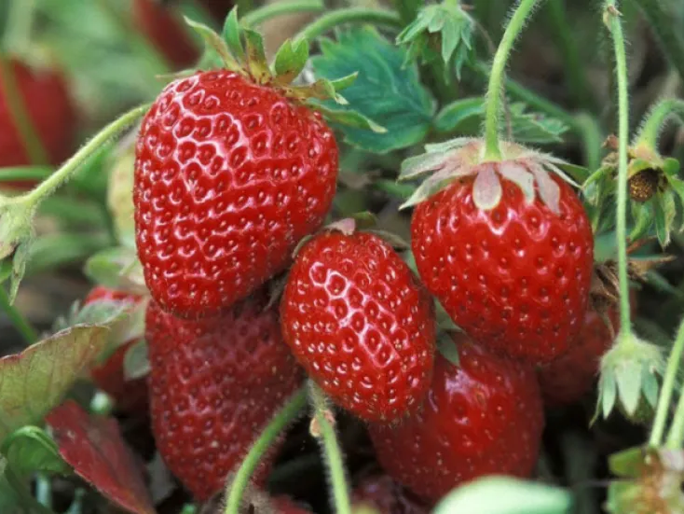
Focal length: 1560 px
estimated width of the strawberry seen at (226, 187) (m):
0.031
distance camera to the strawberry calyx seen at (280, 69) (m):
0.250
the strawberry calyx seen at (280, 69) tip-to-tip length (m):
0.037
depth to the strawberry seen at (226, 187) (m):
0.243
